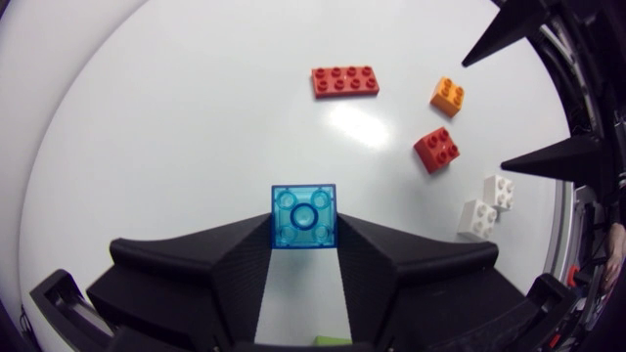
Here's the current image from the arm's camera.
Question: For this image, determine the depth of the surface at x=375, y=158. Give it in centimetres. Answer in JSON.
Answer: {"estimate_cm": 18.6}

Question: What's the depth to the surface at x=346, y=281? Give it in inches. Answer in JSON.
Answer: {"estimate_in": 3.2}

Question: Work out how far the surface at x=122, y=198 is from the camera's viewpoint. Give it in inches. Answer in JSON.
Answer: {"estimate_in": 6.9}

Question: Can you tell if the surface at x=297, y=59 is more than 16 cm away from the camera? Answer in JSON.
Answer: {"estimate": true}

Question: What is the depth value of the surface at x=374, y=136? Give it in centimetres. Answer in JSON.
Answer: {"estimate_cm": 19.3}

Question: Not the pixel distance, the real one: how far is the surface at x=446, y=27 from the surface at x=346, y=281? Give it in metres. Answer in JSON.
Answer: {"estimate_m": 0.380}

